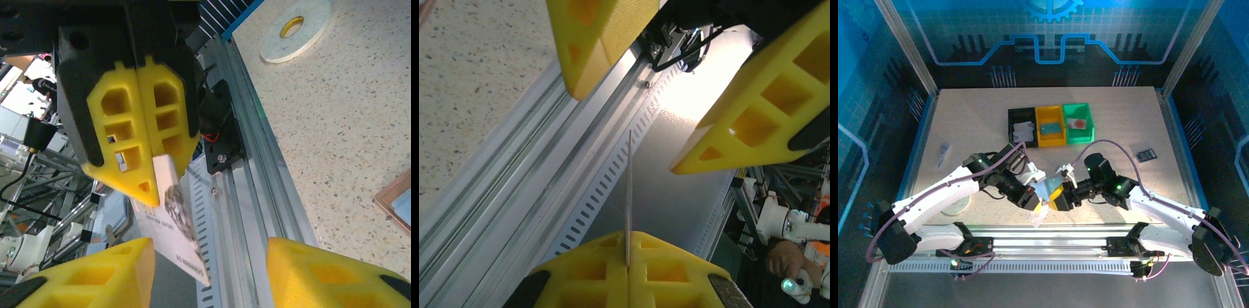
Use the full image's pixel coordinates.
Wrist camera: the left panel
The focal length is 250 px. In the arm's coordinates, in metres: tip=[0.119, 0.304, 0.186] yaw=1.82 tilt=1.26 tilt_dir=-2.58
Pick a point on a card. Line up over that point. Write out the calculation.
Card: at (177, 221)
Spot straight below the gripper: (368, 304)
Offset right in the picture ~ -0.017 m
Offset up in the picture ~ 0.015 m
Picture right, in the arm's axes = (cos(yaw), sin(yaw)) = (cos(1.82), sin(1.82)) = (-0.247, 0.969)
Picture up, in the arm's axes = (-sin(yaw), cos(yaw)) = (-0.969, -0.247)
Move = offset right * picture right + offset up * picture up = -0.017 * (-0.247, 0.969) + 0.015 * (-0.969, -0.247) = (-0.010, -0.020) m
Target = tip + move = (0.119, 0.304) + (-0.010, -0.020) = (0.109, 0.284) m
Distance to move = sqrt((-0.010)**2 + (-0.020)**2) = 0.022 m
Lined up before moving (within 0.02 m)? 0.022 >= 0.02, so no
